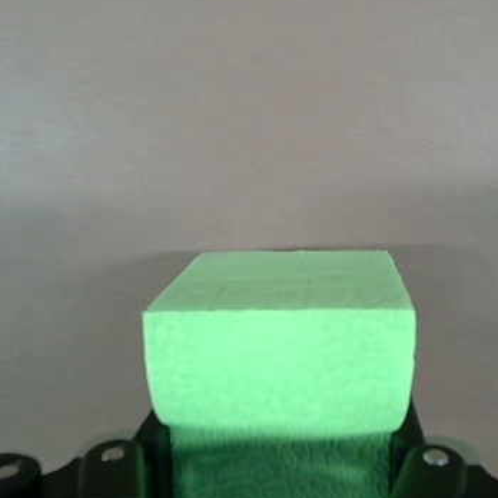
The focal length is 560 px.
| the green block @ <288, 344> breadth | 6 cm |
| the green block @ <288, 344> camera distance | 12 cm |
